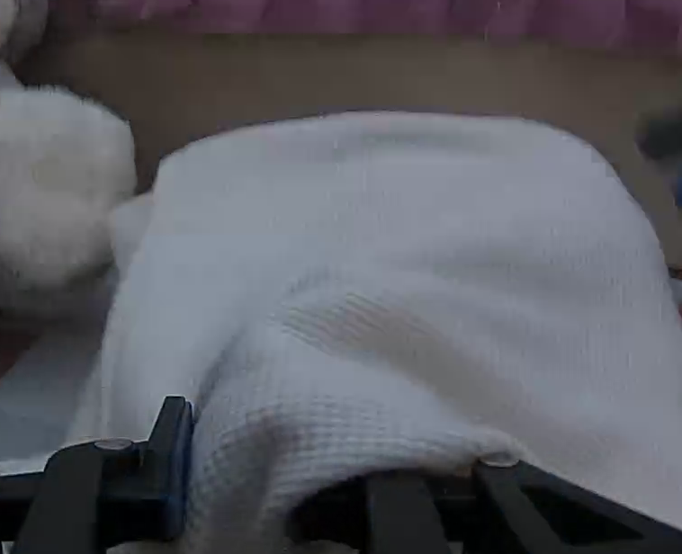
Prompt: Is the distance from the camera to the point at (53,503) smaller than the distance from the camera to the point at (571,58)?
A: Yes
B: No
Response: A

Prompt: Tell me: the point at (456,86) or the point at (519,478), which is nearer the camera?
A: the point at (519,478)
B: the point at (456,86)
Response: A

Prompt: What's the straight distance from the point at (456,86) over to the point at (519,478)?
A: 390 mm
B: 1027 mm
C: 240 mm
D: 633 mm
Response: A

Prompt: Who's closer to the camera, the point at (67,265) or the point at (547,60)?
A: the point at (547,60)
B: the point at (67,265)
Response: B

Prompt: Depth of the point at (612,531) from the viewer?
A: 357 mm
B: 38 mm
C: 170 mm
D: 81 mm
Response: D

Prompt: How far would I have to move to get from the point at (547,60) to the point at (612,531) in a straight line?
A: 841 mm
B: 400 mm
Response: B

